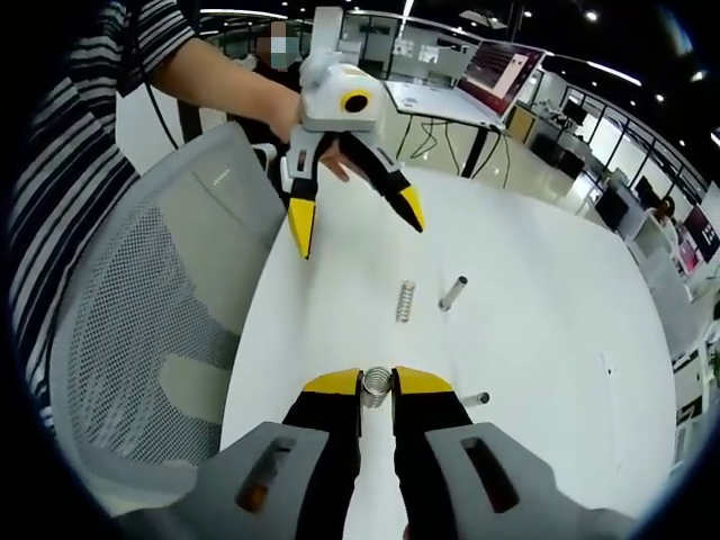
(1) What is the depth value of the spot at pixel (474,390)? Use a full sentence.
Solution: In this image, the depth of the spot at pixel (474,390) is roughly 22.0 centimetres.
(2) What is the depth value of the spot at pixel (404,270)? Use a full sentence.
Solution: In this image, the depth of the spot at pixel (404,270) is roughly 31.6 centimetres.
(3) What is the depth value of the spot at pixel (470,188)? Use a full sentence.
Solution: In this image, the depth of the spot at pixel (470,188) is roughly 49.0 centimetres.
